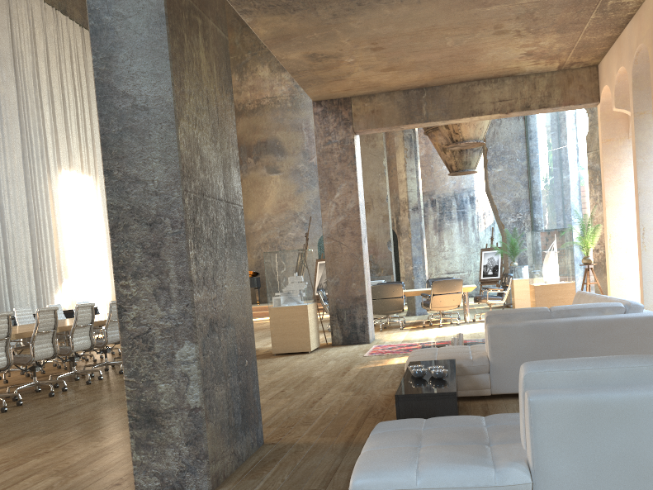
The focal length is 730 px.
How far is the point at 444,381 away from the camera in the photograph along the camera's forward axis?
470cm

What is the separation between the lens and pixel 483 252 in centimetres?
2056

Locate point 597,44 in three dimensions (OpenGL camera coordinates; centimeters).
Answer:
(355, 261, -986)

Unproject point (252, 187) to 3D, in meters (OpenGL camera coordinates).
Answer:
(-2.61, 1.97, -25.79)

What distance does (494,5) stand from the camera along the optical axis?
809 centimetres

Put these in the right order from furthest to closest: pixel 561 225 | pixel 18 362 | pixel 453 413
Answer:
pixel 561 225
pixel 18 362
pixel 453 413

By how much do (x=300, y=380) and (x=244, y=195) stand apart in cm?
1853

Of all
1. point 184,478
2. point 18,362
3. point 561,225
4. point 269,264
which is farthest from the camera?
point 561,225

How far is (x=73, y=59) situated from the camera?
20.5 metres

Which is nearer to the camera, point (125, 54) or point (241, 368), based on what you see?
point (125, 54)

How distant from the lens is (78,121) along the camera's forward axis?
20302 millimetres

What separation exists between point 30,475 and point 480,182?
21.8 metres

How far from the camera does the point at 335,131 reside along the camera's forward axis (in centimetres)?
1159

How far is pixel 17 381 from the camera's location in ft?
33.0

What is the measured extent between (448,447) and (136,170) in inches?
86.3

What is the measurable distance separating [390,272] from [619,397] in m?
15.8

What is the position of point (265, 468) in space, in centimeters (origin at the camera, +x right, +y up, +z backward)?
(-37, -134, -425)

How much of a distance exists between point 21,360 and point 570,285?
7.67 m

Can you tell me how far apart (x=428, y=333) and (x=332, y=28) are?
19.1ft

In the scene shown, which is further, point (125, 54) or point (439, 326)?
point (439, 326)

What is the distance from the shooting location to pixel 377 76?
34.5 ft

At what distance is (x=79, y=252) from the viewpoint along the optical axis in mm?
19517

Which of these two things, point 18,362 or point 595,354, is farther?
point 18,362
